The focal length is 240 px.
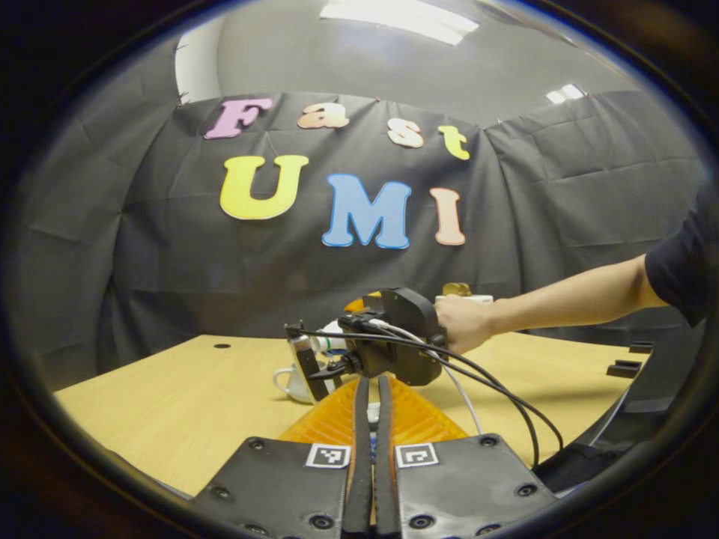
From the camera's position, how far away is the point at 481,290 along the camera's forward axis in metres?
1.013

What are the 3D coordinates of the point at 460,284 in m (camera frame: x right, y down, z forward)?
(0.361, 0.058, 0.810)

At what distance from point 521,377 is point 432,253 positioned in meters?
0.702

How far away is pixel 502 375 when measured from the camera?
428 mm

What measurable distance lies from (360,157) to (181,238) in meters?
0.843

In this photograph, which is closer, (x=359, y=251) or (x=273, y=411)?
(x=273, y=411)

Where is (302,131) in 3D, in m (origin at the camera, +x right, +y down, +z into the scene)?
(-0.278, -0.730, 0.934)

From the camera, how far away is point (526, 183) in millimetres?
937

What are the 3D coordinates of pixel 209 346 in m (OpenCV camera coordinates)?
(-0.502, 0.281, 0.650)

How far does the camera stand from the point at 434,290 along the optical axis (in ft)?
3.206

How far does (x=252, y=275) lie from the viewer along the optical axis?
0.810 meters

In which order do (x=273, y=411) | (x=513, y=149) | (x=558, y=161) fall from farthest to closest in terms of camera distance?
(x=513, y=149), (x=558, y=161), (x=273, y=411)

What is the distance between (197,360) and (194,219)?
23.37 inches

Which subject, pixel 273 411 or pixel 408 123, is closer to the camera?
pixel 273 411

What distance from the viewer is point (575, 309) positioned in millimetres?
231

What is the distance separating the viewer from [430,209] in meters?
1.025

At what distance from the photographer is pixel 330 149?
94.8 cm

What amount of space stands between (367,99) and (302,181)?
31.42 inches

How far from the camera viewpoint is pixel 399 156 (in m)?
1.027

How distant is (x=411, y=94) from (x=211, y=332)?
74.20 inches

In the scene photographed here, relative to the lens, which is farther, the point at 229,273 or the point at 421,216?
the point at 421,216

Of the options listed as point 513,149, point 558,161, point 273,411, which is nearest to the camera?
point 273,411

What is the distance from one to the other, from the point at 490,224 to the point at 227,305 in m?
1.217
